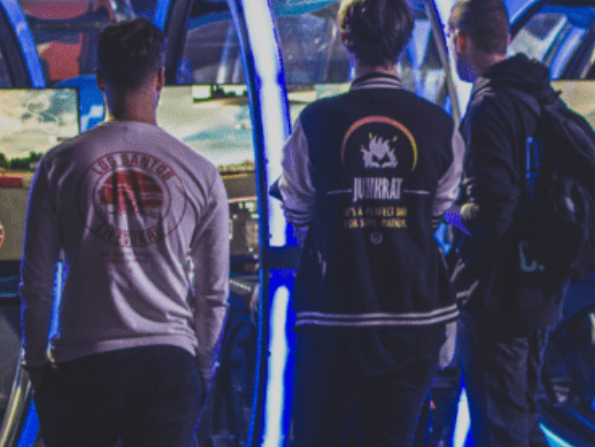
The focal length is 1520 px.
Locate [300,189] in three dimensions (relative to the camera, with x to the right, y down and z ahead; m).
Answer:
(0.01, -0.09, 3.93)

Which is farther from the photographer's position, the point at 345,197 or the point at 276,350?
the point at 276,350

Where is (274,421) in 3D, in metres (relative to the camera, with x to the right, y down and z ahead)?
(-0.06, 0.60, 4.71)

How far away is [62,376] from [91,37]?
4645 mm

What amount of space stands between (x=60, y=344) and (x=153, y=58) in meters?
0.70

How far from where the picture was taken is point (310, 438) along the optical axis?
390 cm

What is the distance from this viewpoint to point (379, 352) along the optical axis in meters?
3.80

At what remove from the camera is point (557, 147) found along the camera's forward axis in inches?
166

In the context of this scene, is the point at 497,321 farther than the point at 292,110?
No

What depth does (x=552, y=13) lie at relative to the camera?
318 inches

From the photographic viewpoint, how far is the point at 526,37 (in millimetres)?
8672

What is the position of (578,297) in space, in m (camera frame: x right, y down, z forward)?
(1.18, 0.32, 6.37)

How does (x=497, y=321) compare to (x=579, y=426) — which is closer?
(x=497, y=321)

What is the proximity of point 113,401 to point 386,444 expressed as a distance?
725mm

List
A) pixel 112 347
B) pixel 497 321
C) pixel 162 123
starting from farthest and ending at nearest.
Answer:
pixel 162 123, pixel 497 321, pixel 112 347

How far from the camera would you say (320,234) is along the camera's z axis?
3.89 meters

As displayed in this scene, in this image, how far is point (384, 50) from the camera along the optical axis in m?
3.95

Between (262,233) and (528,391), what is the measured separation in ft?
3.14

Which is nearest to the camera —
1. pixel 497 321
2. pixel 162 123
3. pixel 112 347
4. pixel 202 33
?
pixel 112 347

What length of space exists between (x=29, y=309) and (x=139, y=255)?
0.29m

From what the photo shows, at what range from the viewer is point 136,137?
3.58 metres

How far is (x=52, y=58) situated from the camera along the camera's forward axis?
362 inches

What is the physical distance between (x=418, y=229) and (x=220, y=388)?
235cm
